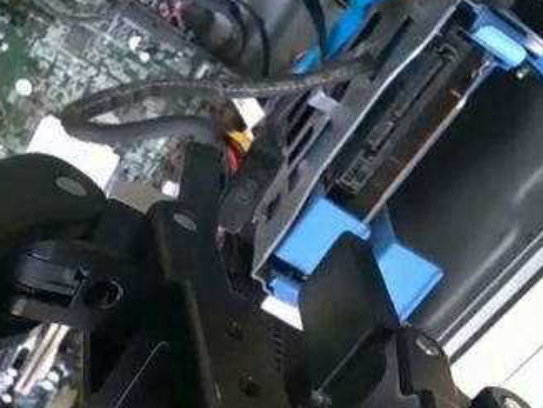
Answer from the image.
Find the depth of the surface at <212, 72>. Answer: approx. 33.6 centimeters
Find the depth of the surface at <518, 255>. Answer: approx. 22.1 centimeters
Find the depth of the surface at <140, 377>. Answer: approx. 9.9 centimeters
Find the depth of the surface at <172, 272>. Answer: approx. 10.3 centimeters
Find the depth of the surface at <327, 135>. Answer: approx. 24.2 centimeters
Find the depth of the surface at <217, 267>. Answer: approx. 10.9 centimeters
